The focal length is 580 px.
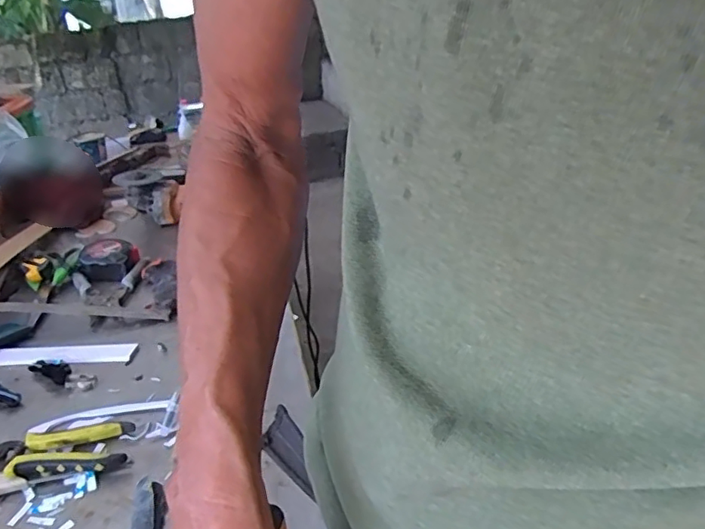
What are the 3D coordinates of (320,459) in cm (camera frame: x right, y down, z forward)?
(-2.1, 12.6, 36.5)

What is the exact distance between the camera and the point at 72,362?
0.639 m

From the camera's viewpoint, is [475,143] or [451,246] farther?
[451,246]

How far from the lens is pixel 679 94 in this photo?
0.477ft

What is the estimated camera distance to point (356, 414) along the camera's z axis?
0.275 metres

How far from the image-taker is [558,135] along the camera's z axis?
16.7 cm

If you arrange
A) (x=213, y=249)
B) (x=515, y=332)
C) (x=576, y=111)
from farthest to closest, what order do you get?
(x=213, y=249) → (x=515, y=332) → (x=576, y=111)

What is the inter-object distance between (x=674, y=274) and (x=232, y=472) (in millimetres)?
198

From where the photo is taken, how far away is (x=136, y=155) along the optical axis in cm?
140.3

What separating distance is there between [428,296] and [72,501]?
38.9cm

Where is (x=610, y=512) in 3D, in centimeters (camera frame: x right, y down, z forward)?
(8.7, 8.4, 19.9)

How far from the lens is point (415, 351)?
243 mm

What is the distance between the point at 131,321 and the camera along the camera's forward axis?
0.739 metres

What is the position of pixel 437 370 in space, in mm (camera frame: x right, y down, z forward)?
(34, 43, 235)

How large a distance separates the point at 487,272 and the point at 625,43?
79 mm

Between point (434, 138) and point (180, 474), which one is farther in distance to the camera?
point (180, 474)

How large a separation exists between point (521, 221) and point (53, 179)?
1.133m

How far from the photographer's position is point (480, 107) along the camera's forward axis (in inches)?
7.11

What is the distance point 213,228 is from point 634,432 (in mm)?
234

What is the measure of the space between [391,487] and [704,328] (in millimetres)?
135

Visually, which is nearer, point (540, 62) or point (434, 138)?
point (540, 62)

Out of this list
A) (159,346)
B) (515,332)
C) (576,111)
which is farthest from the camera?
(159,346)

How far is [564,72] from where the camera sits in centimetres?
16.0
